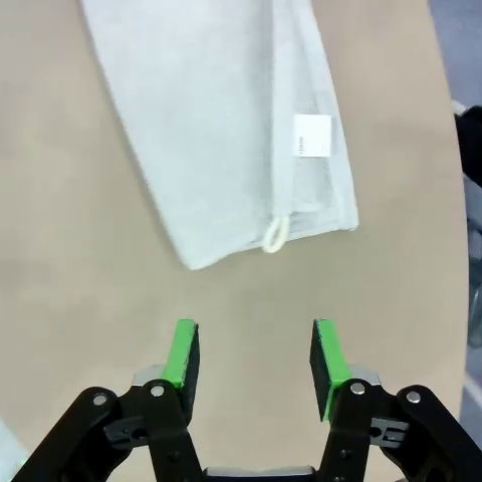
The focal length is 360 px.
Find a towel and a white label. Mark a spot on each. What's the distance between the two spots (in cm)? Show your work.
Towel: at (220, 85), depth ≈ 26.0 cm
White label: at (312, 130), depth ≈ 25.5 cm
Offset across the image ≈ 7.8 cm
Depth offset = 26.0 - 25.5 = 0.5 cm
Distance = √(offset across the image² + depth offset²) = √(7.8² + 0.5²) = 7.8 cm
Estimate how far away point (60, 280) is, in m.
0.308
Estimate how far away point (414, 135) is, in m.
0.282
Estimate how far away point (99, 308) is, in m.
0.320
